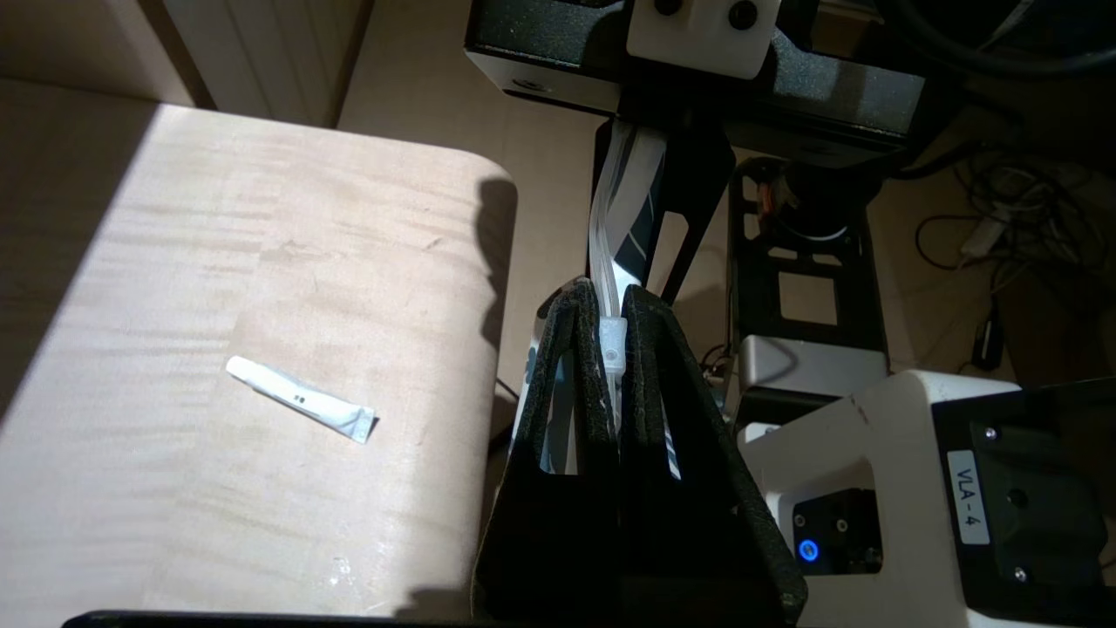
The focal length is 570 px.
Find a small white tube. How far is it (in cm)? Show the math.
Location: (346, 417)
Edges: (230, 358), (370, 428)
Size in the image = sqrt((370 - 230)**2 + (428 - 358)**2) = 157 px
True size ~ 7.5 cm
Distance = focal length * true size / size in the image = 570 * 7.5 / 157 = 27.2 cm
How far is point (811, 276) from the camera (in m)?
0.59
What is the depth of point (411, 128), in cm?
124.9
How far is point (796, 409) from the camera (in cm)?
51.9
